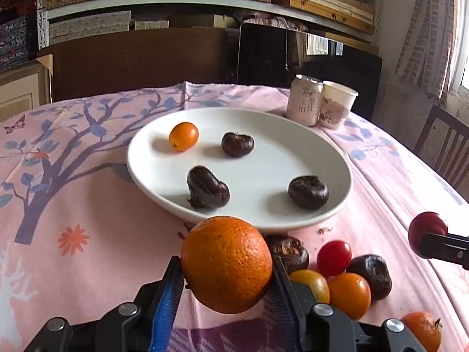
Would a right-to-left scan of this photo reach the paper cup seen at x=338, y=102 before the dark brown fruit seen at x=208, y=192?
yes
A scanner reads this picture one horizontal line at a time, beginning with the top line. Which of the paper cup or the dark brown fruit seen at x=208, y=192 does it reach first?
the paper cup
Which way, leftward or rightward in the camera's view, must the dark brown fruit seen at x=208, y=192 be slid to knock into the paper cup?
rightward
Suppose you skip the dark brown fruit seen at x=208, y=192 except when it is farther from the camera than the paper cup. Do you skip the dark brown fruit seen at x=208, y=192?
yes
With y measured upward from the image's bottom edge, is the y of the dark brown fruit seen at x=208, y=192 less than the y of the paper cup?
yes
